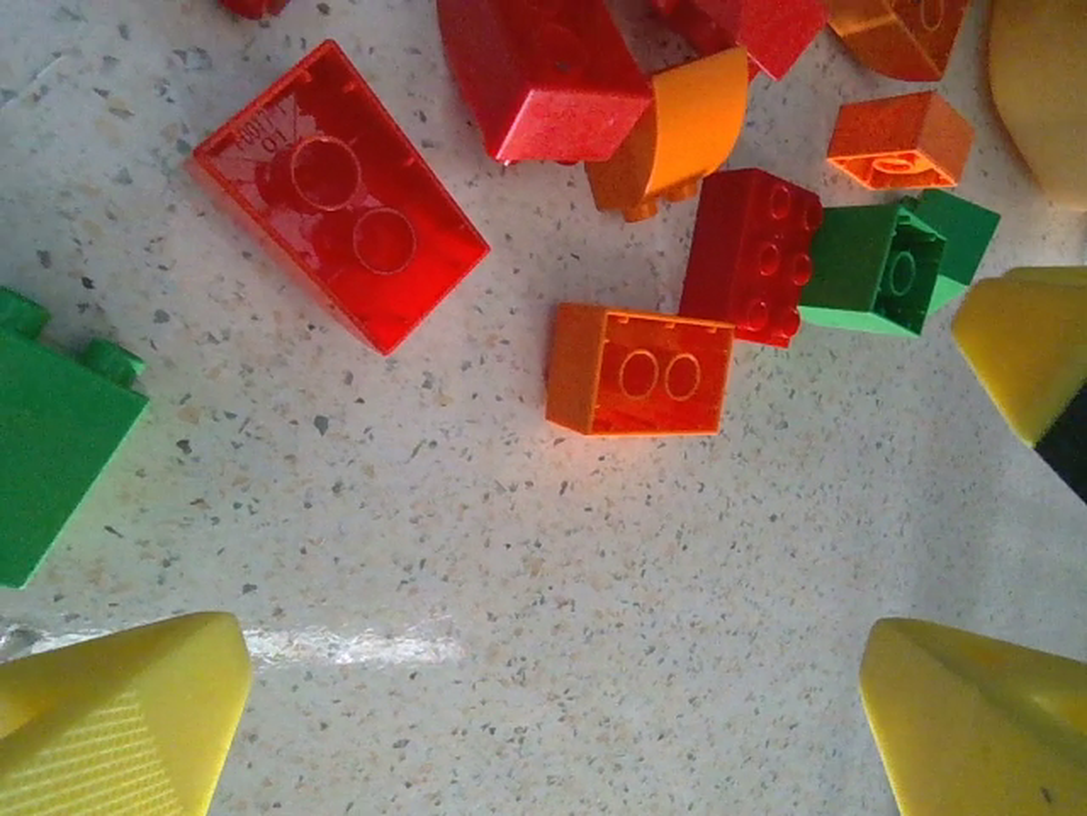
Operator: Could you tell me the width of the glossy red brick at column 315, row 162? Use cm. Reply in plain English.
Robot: 3.2 centimeters wide.
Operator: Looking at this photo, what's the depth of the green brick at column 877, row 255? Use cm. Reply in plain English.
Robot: 18.6 centimeters or so.
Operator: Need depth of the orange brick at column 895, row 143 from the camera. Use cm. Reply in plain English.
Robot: 20.8 centimeters or so.
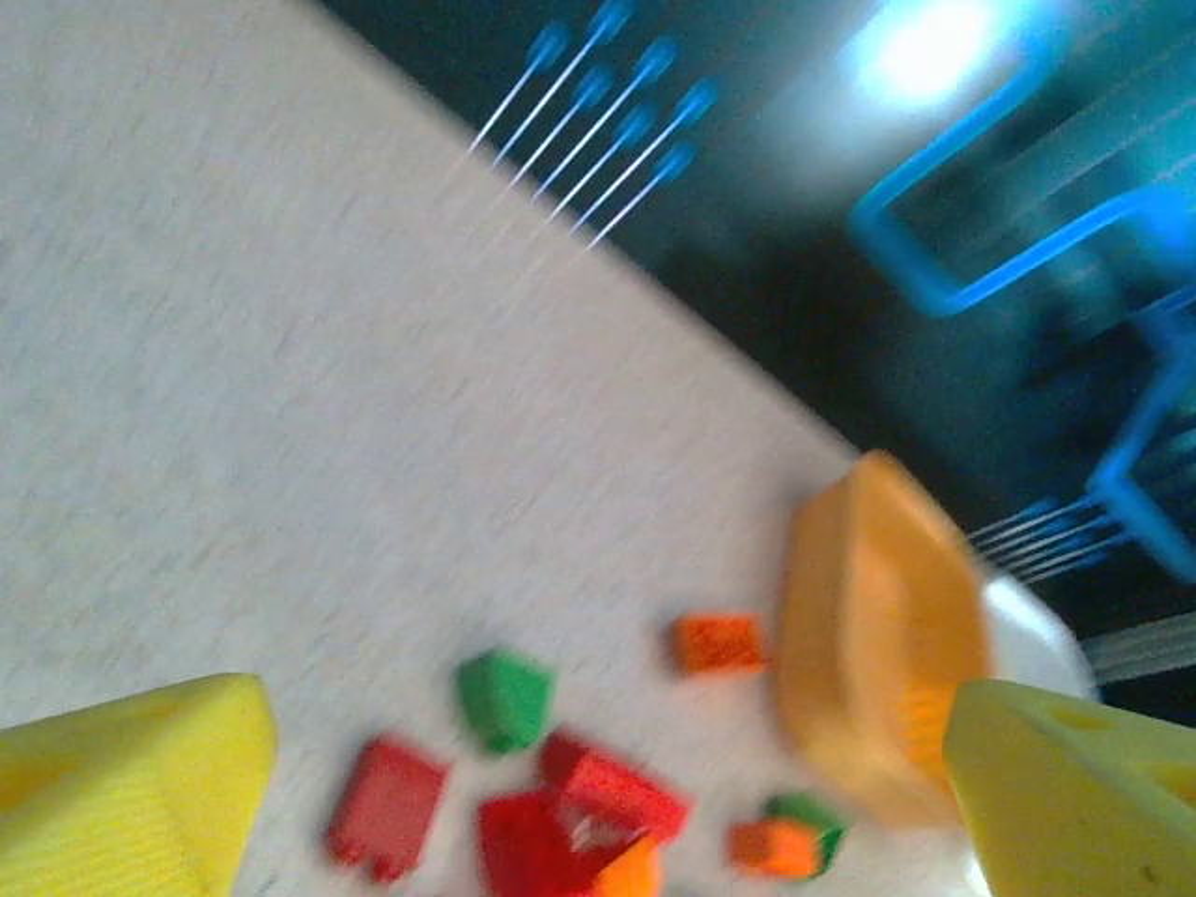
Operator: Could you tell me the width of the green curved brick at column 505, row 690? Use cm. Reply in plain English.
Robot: 3.8 centimeters wide.
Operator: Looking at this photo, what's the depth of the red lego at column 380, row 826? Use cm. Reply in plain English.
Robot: 25.1 centimeters or so.
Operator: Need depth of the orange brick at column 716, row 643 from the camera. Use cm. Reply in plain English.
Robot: 40.3 centimeters or so.
